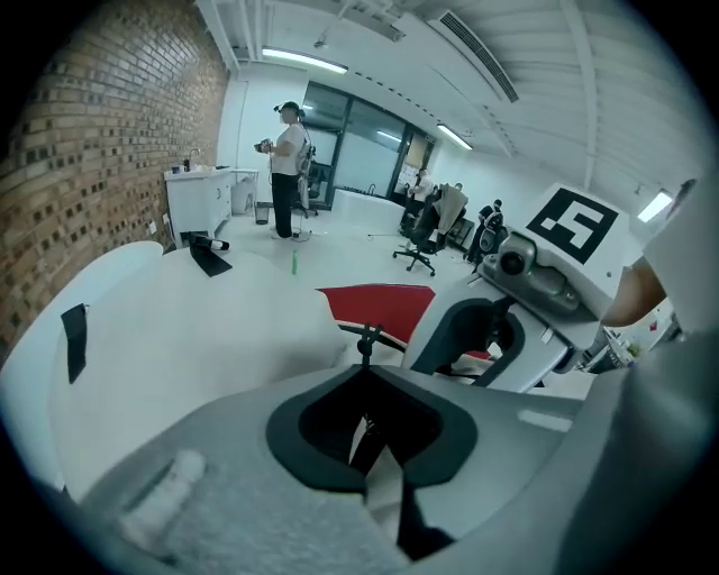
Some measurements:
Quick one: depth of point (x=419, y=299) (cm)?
approx. 33.9cm
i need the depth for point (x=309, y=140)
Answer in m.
approx. 1.539m
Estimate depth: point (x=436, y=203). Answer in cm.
approx. 168.3cm
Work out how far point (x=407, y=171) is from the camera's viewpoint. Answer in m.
approx. 3.967m
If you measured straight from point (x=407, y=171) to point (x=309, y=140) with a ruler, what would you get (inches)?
approx. 130.1in
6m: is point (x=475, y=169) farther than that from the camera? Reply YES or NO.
NO
